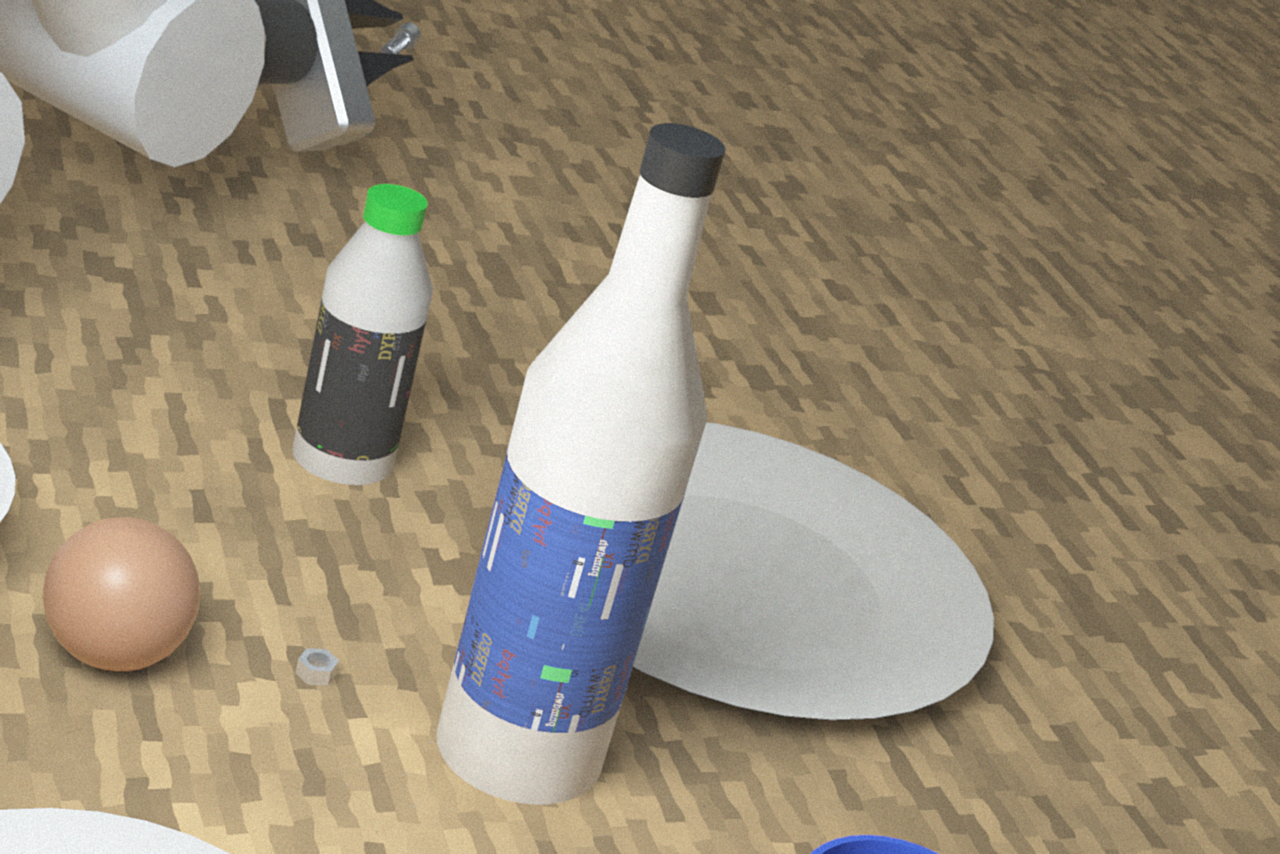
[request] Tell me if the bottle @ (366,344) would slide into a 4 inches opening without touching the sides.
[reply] Yes
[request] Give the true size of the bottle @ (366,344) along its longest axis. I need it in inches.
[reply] Around 6 inches
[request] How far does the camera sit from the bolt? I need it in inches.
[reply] Around 57 inches
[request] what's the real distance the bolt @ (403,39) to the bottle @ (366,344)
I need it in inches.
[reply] Around 16 inches
